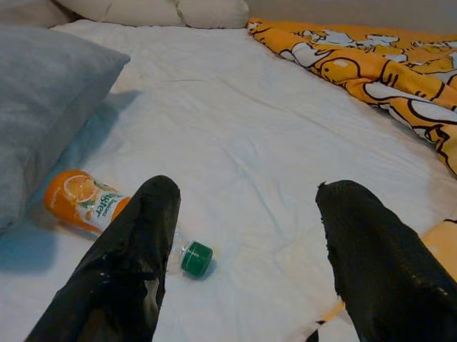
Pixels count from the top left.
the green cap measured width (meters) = 0.025
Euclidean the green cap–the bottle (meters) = 0.120
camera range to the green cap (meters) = 0.289
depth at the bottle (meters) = 0.305
